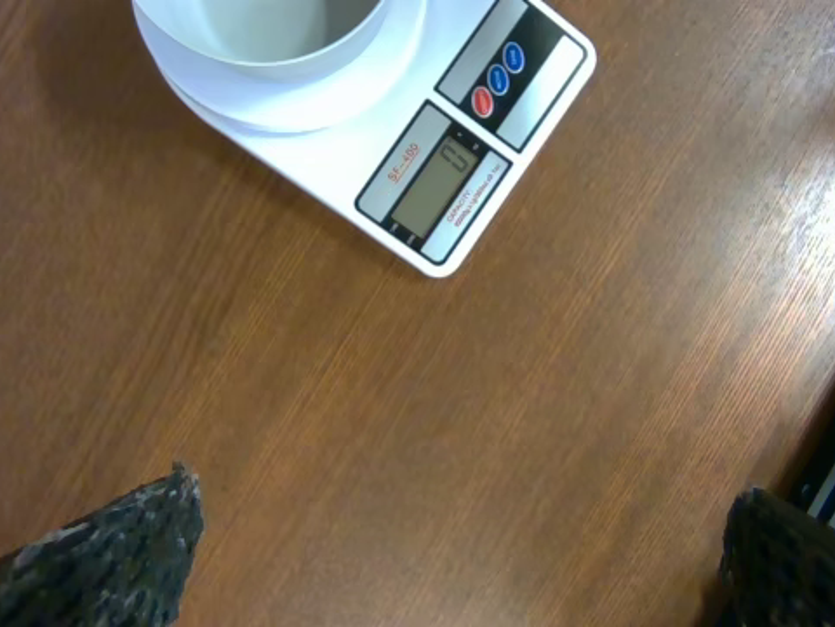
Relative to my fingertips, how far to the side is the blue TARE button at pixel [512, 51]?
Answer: right: 2.1 centimetres
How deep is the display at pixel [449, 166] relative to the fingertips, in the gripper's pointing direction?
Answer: about 22.7 centimetres
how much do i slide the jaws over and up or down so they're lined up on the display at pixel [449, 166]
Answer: left: 1.2 centimetres; up: 1.2 centimetres
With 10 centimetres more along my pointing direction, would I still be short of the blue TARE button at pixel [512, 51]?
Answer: yep
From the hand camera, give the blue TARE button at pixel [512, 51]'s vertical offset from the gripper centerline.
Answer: up: 6.6 centimetres
